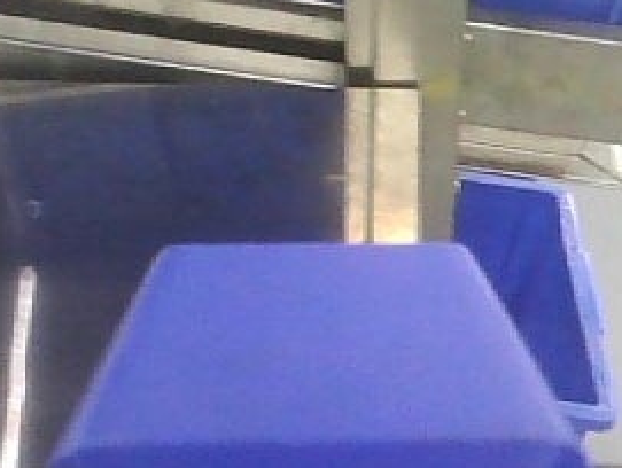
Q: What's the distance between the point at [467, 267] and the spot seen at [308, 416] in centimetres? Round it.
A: 4 cm
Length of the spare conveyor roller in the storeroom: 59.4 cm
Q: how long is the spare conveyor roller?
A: The spare conveyor roller is 59.4 cm long.
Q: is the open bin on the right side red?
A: No, it's blue.
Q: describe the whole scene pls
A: A big smooth blue shape with a flat top and sloping sides fills the lower foreground. Behind it are metal rails, a vertical metal post and a dark bluish panel on the left. On the right there's an open blue plastic bin, with another bit of blue at the top right corner.
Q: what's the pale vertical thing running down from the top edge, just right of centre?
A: It looks like a metal post or frame upright.
